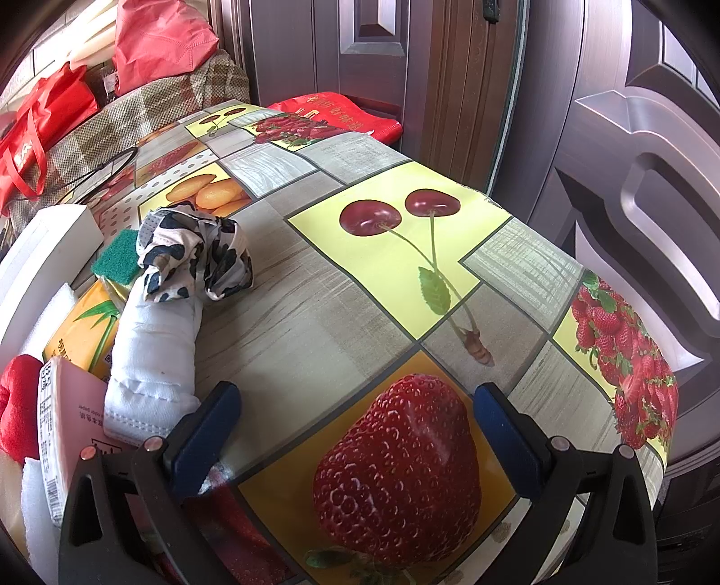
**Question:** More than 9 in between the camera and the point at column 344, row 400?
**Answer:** no

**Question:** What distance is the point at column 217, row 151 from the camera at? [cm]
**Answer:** 25.9

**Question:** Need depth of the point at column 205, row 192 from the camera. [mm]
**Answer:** 208

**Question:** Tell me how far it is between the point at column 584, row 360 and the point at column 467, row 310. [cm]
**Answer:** 7.6

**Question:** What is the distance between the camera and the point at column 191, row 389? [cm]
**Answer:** 9.2

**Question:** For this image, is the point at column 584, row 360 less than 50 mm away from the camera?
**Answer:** no

